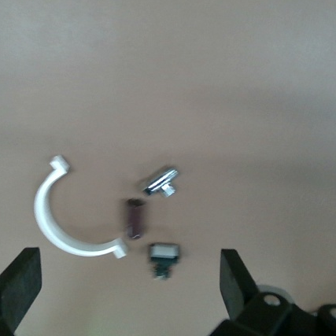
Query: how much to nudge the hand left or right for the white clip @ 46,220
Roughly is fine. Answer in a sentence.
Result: The left/right displacement of the white clip @ 46,220 relative to the tool tip is 0.16 metres left.
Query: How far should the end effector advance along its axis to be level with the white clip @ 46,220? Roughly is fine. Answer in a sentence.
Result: Along the tool axis, the white clip @ 46,220 sits beyond the tool tip by 0.34 metres.
